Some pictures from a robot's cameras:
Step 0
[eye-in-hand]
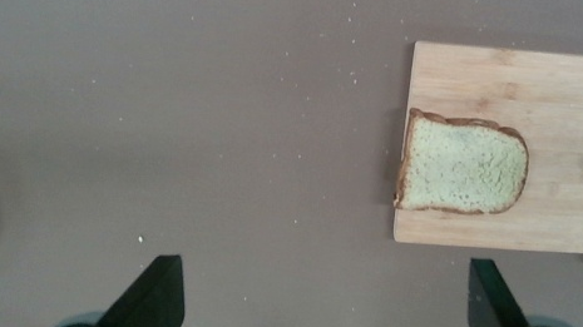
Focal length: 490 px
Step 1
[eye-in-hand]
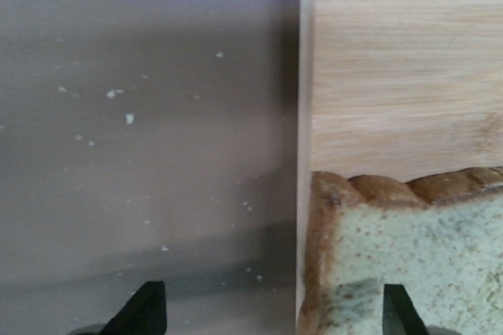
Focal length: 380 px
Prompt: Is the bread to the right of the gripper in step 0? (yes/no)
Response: yes

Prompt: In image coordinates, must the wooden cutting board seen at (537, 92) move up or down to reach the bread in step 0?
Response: down

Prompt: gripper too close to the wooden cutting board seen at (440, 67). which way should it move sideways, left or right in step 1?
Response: left

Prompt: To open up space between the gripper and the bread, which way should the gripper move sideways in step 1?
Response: left

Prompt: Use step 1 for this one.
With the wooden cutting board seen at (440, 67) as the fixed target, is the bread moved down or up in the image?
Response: up

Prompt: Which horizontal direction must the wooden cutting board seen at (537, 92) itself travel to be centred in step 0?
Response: left

